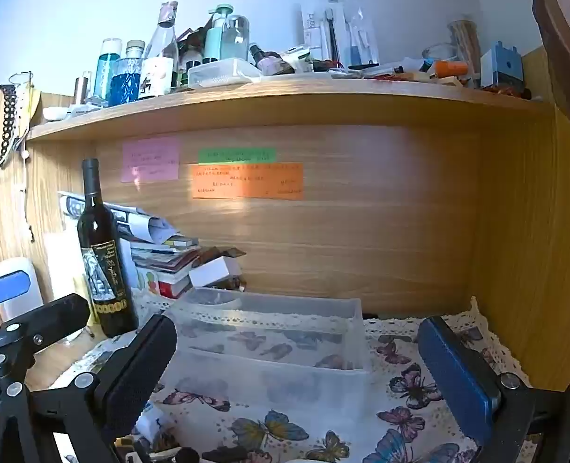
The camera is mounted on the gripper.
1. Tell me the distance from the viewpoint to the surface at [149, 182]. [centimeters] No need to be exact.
Approximately 54 centimeters
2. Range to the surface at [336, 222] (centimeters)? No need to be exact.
Approximately 49 centimeters
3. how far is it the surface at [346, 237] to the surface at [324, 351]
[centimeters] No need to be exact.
Approximately 20 centimeters
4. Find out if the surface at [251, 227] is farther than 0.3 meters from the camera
Yes
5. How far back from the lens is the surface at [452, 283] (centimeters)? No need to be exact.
Approximately 47 centimeters
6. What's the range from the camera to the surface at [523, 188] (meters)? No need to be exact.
Approximately 0.28 meters
